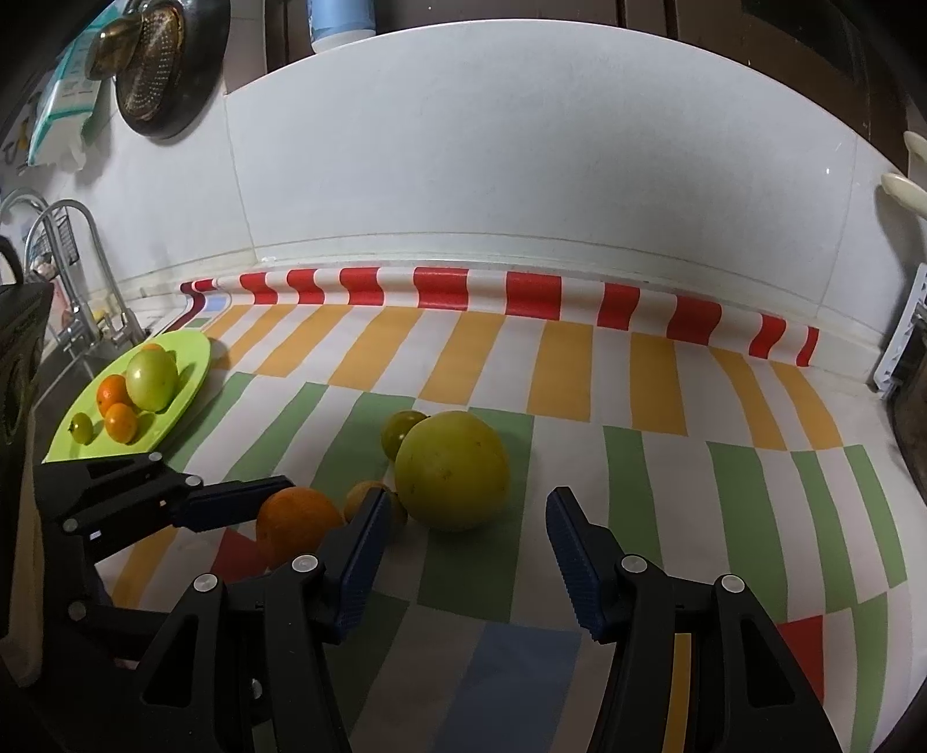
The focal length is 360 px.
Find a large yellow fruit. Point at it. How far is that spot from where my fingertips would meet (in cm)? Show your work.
Where the fingertips would meet: pixel (471, 497), depth ≈ 12.9 cm
Large yellow fruit: pixel (455, 478), depth ≈ 12.4 cm
Forward = object depth − fingertip depth = 12.4 − 12.9 = -0.5 cm
Right of the fingertips ≈ -0.6 cm
Down from the fingertips ≈ -0.8 cm
Total distance = √(forward² + right² + down²) = √((-0.5)² + (-0.6)² + (-0.8)²) = 1.1 cm
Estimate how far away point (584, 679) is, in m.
0.10
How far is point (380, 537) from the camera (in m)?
0.10
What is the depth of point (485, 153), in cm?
22.1
